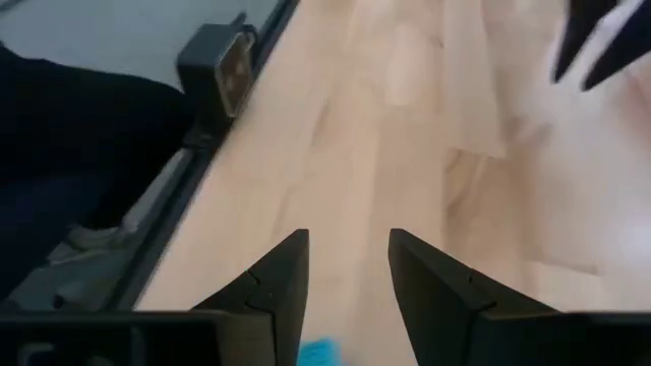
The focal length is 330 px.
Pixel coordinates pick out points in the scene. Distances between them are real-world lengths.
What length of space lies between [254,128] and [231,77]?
37mm

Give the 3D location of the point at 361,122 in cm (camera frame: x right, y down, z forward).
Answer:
(2.7, -4.7, 24.3)

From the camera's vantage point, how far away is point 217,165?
0.209 meters

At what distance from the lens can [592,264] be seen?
19.1cm

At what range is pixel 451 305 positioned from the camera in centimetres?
6.7

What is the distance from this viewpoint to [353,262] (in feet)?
0.587

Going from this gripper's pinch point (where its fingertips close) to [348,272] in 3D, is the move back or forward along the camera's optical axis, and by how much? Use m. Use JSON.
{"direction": "forward", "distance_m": 0.066}

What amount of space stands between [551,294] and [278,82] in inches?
9.04

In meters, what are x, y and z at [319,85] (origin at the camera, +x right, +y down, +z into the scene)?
(-0.004, -0.080, 0.263)

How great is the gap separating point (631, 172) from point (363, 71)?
0.214 m

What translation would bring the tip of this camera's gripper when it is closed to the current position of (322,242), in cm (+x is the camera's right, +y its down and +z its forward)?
(-1.1, 1.3, 7.5)

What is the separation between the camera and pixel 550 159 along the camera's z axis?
0.782 feet

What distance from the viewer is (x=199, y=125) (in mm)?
221

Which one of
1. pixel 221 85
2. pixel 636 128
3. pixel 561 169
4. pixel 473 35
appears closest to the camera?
pixel 221 85

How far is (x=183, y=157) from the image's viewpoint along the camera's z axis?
0.211m

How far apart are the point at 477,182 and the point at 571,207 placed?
62 millimetres

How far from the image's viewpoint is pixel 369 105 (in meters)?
0.255

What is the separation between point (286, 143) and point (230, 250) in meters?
0.083

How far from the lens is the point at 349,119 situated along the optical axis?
244 millimetres

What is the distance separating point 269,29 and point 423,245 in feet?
0.911

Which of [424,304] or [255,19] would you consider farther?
[255,19]

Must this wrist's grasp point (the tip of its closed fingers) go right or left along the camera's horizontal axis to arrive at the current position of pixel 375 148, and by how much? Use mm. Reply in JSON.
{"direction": "right", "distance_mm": 25}

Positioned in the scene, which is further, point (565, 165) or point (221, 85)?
point (565, 165)

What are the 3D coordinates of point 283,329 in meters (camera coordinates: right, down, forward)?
(-0.008, 0.028, 0.064)

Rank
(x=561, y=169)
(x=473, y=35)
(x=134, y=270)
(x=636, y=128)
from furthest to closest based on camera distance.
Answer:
(x=473, y=35) → (x=636, y=128) → (x=561, y=169) → (x=134, y=270)

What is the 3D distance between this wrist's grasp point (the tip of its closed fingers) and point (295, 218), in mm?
87

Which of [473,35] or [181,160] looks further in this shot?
[473,35]
